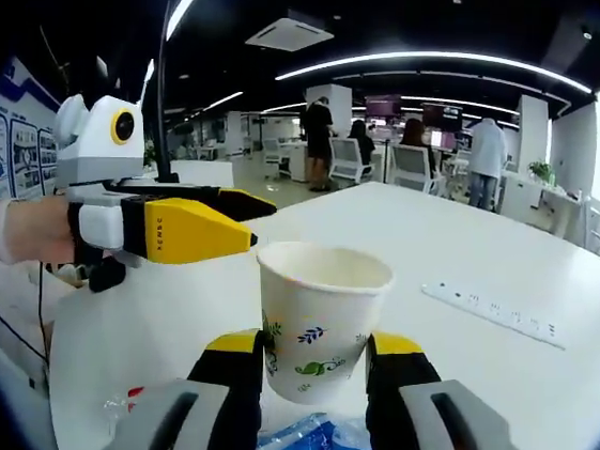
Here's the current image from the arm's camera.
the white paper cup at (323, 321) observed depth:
80 mm.
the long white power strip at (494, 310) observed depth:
227 mm.
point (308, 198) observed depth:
3262 mm.
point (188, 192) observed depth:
166 mm.
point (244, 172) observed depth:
4838 mm.
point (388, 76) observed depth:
4136 mm.
